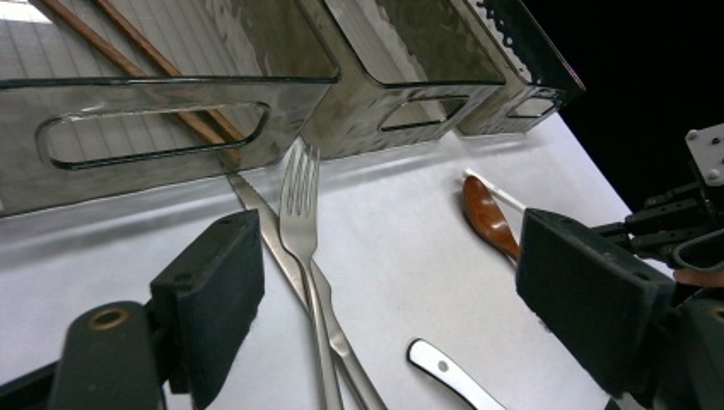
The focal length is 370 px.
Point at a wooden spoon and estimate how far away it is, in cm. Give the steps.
Pixel: (485, 217)
Opposite edges: (464, 181), (507, 255)
Size in the image = √((507 − 464)² + (255 − 181)²) = 86 px
True size ≈ 7.0 cm
Distance from the camera = focal length × true size ÷ size in the image = 370 × 7.0 ÷ 86 = 30.1 cm
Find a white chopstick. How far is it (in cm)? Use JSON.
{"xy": [516, 202], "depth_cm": 35.4}
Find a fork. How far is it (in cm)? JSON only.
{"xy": [297, 207], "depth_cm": 22.3}
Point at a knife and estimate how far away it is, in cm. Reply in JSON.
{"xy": [362, 390], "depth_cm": 18.8}
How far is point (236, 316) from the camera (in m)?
0.082
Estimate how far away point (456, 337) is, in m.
0.242
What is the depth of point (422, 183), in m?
0.300
